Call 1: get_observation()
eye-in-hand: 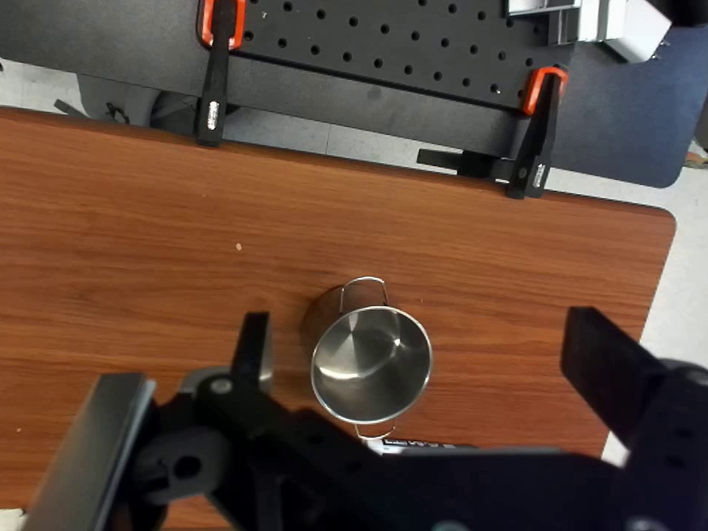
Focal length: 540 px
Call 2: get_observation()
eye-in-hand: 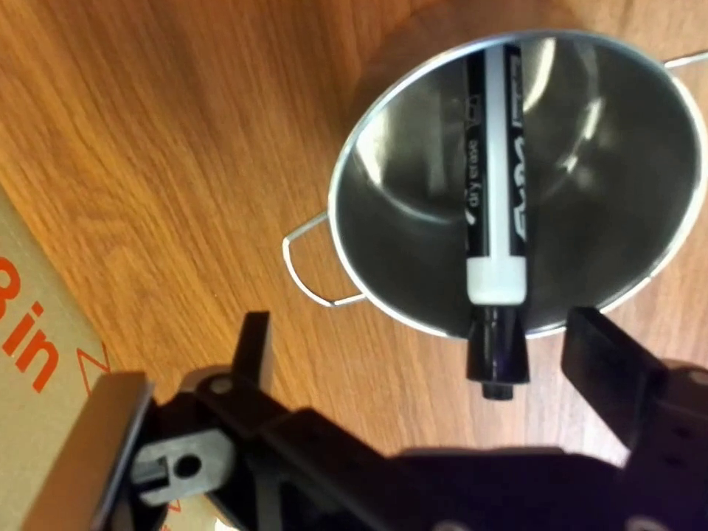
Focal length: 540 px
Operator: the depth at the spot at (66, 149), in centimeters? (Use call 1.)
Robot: 38.4
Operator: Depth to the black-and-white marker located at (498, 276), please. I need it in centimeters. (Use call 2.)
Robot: 16.4
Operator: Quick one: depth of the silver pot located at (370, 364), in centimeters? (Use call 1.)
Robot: 48.5
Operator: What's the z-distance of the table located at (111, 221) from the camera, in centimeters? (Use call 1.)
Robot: 40.6
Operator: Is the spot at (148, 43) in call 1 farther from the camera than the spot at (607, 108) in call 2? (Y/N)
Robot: Y
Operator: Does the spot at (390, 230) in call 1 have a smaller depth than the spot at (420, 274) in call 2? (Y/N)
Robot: N
